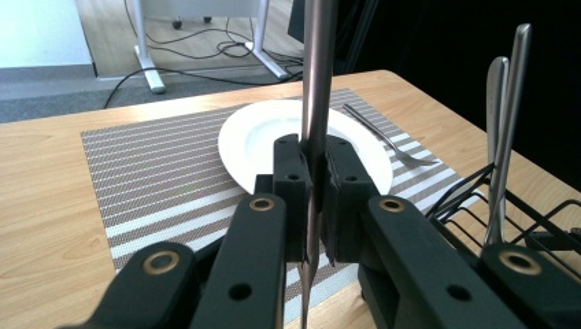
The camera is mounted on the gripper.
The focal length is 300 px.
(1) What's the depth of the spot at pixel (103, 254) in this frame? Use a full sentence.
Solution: The spot at pixel (103, 254) is at a depth of 25.4cm.
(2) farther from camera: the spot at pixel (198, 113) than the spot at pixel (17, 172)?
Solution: yes
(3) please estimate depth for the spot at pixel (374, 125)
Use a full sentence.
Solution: The z-distance from the camera to the spot at pixel (374, 125) is 49.6cm.
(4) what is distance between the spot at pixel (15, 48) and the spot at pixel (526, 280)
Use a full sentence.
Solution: Measured point to point, the spot at pixel (15, 48) and the spot at pixel (526, 280) are 191.9cm apart.
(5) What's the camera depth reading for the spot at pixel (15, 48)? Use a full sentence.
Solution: In camera coordinates, the spot at pixel (15, 48) has a depth of 135.4cm.
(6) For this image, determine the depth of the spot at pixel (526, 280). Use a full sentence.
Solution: From the viewpoint of this photo, the spot at pixel (526, 280) is 5.5cm away.
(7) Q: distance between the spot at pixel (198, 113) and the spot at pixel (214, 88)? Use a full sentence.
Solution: Measured point to point, the spot at pixel (198, 113) and the spot at pixel (214, 88) are 138.4cm apart.
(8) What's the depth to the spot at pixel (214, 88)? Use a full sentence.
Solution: The camera sees the spot at pixel (214, 88) at a depth of 172.4cm.
